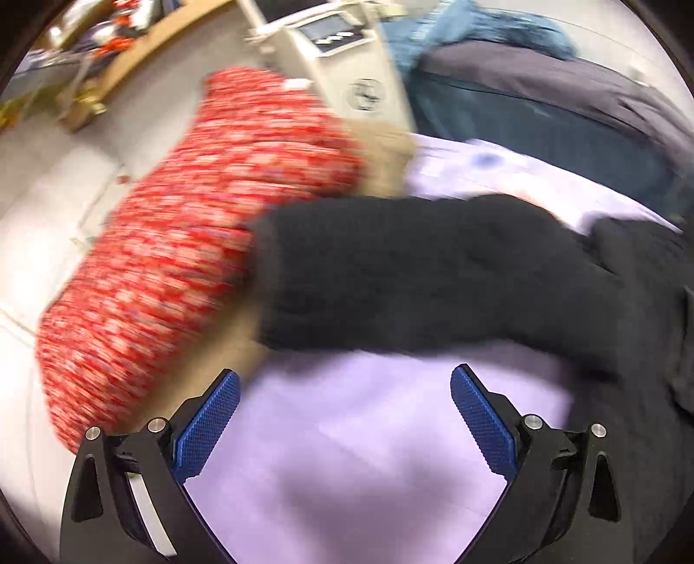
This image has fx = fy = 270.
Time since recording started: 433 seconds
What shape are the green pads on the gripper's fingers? The pads are blue, and roughly rectangular.
What is the Euclidean distance between the red-and-white patterned cushion at (x=182, y=251) and the surface at (x=557, y=297)? Measure in cm. 28
How far would I have to move to get from the surface at (x=378, y=129) to the lilac sheet at (x=347, y=455) in a straight line? Measure in cm. 34
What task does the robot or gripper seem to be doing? Probably handling or folding clothes.
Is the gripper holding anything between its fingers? No, there is nothing between the gripper's fingers.
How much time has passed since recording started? 433 seconds have passed since recording started.
Which one is closer to the lens, the surface at (x=557, y=297) or the red-and-white patterned cushion at (x=182, y=251), in this image? surface at (x=557, y=297)
